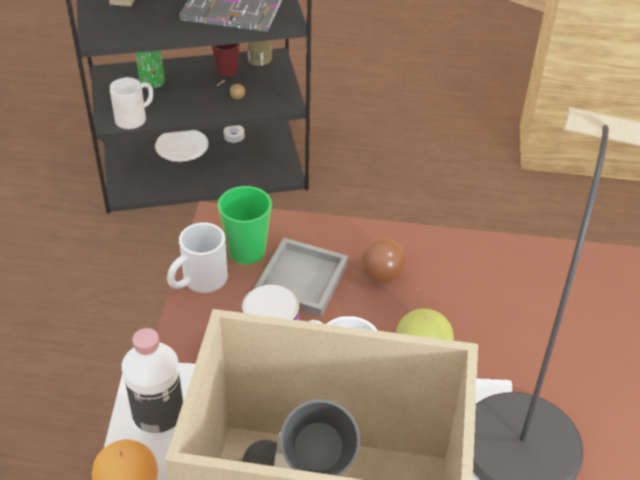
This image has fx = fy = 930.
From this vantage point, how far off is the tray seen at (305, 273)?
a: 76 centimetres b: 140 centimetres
b
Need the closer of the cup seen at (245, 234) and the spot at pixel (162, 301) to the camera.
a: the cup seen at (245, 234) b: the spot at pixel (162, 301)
a
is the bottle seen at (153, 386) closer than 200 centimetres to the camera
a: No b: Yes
b
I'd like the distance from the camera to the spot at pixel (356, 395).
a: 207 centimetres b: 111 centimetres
b
